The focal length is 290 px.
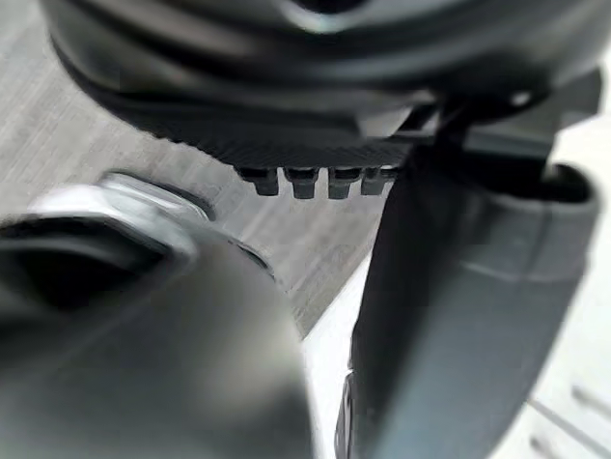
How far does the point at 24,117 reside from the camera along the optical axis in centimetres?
51.4

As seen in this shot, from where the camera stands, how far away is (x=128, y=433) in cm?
6.2

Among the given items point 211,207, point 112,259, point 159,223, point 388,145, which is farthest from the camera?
point 211,207

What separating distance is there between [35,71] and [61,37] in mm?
651

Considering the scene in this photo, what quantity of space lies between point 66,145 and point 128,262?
1.946ft

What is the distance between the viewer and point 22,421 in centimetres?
5.5

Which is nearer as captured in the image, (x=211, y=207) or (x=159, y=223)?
(x=159, y=223)

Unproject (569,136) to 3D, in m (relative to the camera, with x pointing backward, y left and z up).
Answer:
(-0.452, -0.427, 0.150)

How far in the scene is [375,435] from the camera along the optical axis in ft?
0.203

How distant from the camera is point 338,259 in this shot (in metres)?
0.704

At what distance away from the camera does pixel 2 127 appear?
20.25 inches

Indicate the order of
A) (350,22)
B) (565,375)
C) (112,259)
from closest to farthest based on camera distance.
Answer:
(350,22) < (112,259) < (565,375)

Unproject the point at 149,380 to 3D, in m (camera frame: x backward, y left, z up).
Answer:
(-0.071, 0.038, -0.037)

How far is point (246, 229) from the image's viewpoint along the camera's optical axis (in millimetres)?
635

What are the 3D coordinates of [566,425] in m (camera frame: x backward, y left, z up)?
(-0.252, -0.250, -0.187)

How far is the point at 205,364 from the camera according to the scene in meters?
0.082

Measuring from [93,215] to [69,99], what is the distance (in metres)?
0.575

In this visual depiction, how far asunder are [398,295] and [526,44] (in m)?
0.042

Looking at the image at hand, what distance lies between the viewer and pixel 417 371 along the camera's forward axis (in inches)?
2.00

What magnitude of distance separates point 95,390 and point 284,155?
0.070m

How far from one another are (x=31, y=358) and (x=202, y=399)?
1.51 inches

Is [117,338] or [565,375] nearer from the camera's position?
[117,338]

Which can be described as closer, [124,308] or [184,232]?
[124,308]
